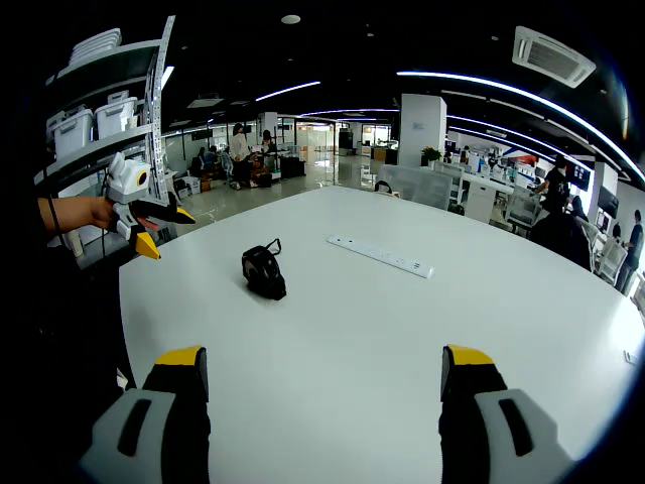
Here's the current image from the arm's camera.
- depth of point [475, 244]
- That's 59.4 centimetres.
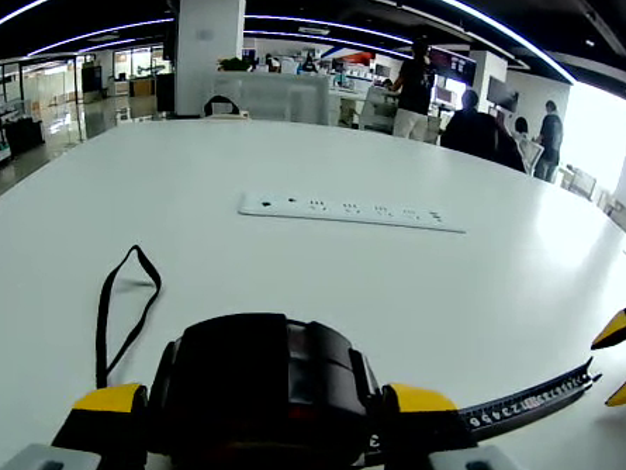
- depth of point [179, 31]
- That's 382.0 centimetres.
